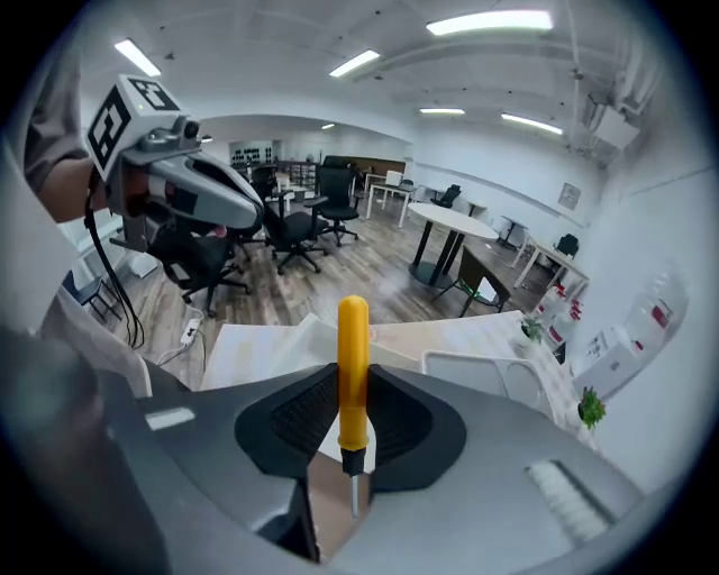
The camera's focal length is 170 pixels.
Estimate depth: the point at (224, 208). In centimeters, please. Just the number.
13.6

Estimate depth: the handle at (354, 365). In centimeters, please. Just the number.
9.7

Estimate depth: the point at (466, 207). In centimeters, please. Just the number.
430.1

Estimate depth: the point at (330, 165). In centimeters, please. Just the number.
204.5

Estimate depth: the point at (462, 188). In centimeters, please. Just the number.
420.3

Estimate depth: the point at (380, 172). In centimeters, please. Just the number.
622.3

